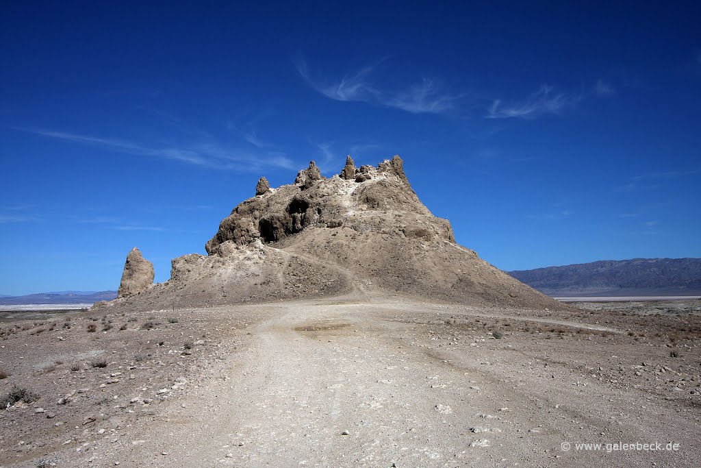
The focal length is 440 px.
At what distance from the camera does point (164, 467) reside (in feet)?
19.8

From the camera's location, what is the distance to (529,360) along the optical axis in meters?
13.0

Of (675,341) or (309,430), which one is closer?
(309,430)

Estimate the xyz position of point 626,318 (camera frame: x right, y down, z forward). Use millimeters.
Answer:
(18383, 5649, 29172)

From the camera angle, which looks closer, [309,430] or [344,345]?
[309,430]

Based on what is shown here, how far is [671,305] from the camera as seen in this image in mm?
65688

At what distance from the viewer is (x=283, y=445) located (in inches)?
266

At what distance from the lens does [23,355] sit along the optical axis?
14.6 metres

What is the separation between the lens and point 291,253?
50156 mm

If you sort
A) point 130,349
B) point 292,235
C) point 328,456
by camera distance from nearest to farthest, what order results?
point 328,456, point 130,349, point 292,235

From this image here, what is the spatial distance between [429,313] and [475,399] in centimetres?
1863

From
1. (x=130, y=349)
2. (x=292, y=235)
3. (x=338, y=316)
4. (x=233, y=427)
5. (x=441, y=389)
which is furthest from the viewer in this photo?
(x=292, y=235)

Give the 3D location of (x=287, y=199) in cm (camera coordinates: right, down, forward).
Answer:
(-971, -535, 6719)

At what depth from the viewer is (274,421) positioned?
7.83 metres

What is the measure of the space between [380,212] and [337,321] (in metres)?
32.4

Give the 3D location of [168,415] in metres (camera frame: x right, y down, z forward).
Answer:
(-3.45, 3.43, 8.29)

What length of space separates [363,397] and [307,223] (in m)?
49.2

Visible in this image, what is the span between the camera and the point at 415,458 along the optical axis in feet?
20.4

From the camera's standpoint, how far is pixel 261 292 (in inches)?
1624

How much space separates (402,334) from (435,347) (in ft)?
11.3

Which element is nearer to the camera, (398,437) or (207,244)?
(398,437)

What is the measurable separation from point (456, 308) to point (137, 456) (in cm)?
2857

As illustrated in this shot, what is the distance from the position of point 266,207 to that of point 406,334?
173 feet
